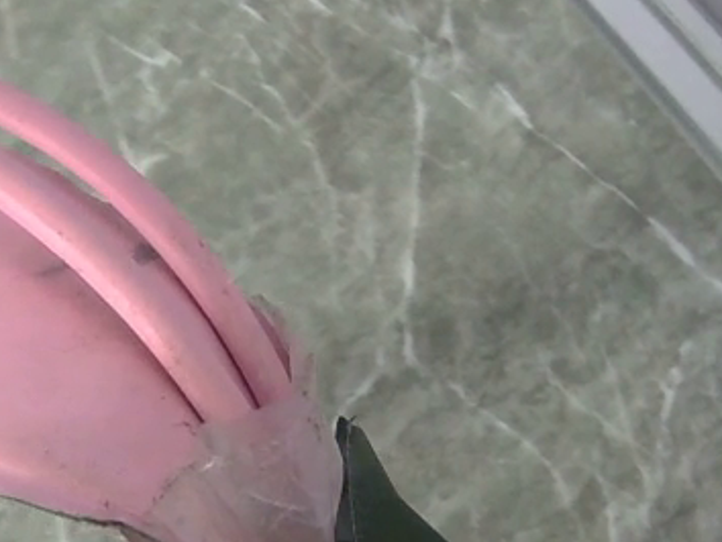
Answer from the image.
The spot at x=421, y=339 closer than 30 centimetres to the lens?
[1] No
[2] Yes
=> [1]
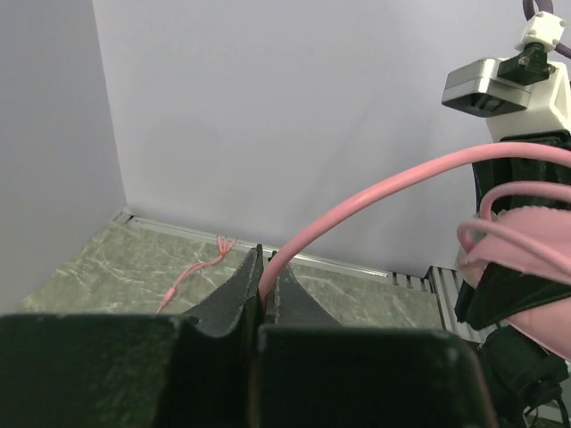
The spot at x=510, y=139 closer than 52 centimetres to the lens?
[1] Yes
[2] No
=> [1]
